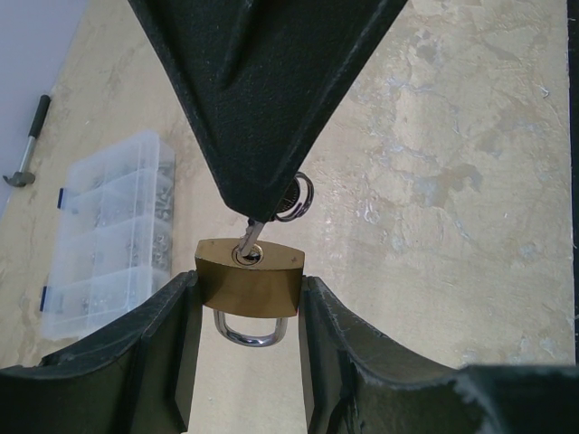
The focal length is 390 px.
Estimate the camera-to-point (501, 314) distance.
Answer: 24.6 centimeters.
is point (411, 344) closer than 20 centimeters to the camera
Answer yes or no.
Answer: No.
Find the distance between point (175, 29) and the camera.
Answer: 7.8 centimeters.
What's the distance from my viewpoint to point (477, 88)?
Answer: 30.3 centimeters.
